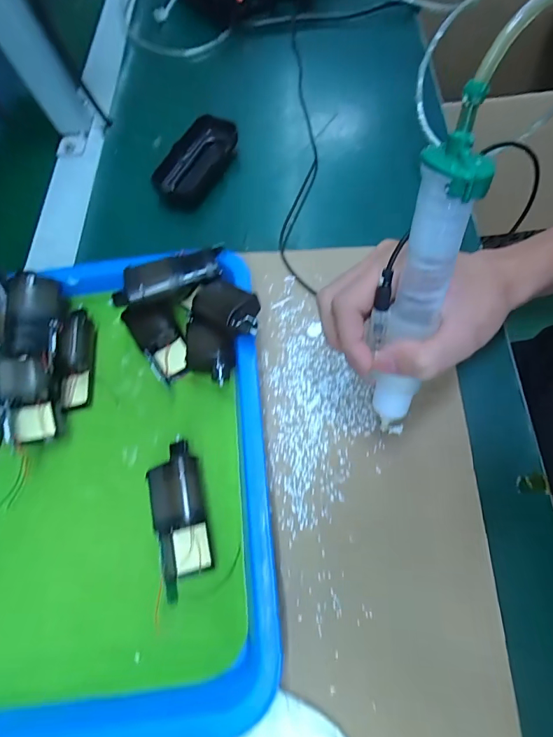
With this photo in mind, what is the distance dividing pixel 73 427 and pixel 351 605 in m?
0.245

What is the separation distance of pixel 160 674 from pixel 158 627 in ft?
0.079

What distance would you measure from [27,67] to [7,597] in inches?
18.82

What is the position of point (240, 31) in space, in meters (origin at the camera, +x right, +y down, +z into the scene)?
(-0.048, -0.453, 0.499)

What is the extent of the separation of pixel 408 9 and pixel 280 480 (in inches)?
24.55

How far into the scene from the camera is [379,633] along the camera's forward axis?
0.874 feet

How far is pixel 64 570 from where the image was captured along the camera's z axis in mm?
298

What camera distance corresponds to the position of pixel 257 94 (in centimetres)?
50.1

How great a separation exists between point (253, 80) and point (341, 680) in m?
0.624

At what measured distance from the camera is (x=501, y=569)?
290mm

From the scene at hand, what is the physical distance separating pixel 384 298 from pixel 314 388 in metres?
0.124

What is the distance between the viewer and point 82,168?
0.447m

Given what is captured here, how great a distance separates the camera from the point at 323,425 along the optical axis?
0.314 metres

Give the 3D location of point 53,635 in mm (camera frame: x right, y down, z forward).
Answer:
(-144, 172, 282)

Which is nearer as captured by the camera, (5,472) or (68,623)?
(68,623)

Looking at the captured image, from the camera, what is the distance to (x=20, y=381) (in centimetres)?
31.2

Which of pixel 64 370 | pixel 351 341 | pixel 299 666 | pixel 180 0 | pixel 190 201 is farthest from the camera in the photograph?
pixel 180 0

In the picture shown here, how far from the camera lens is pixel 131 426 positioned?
1.074 ft

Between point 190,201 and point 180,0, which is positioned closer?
point 190,201

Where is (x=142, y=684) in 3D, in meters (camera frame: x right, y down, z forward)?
(-0.080, 0.190, 0.263)

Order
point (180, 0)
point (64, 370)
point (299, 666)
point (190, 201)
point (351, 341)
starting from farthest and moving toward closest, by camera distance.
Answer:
1. point (180, 0)
2. point (190, 201)
3. point (64, 370)
4. point (299, 666)
5. point (351, 341)

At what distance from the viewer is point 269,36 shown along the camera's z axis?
50.2cm

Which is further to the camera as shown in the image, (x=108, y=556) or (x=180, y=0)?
(x=180, y=0)
